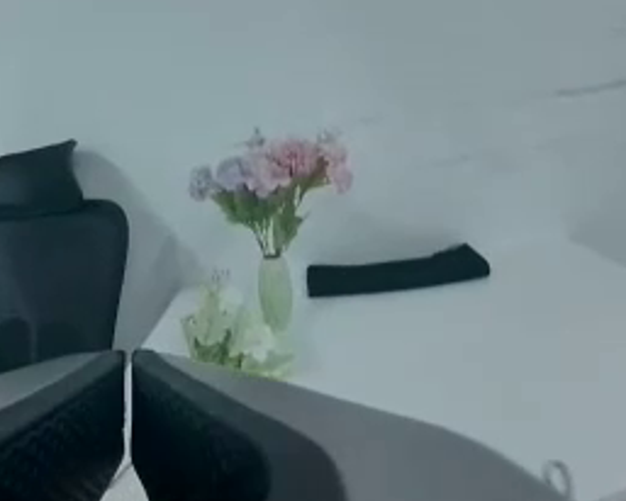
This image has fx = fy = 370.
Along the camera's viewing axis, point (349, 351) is 570 millimeters out.
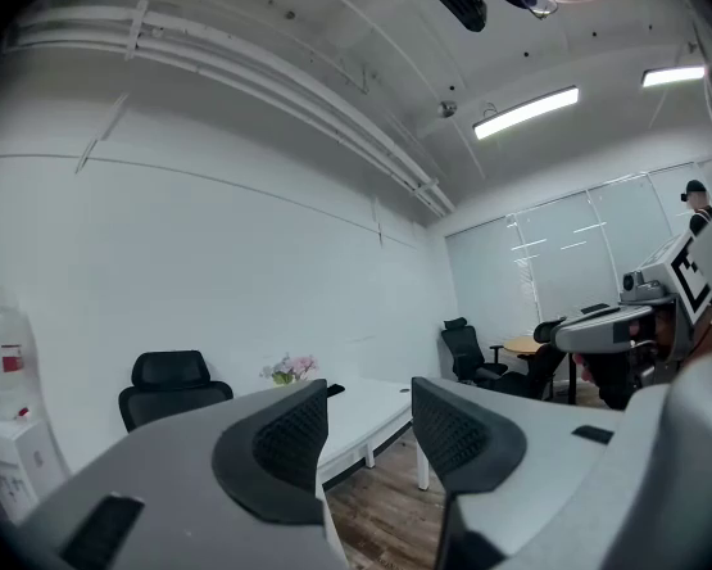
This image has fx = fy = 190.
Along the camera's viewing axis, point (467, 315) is 2420 millimeters out.
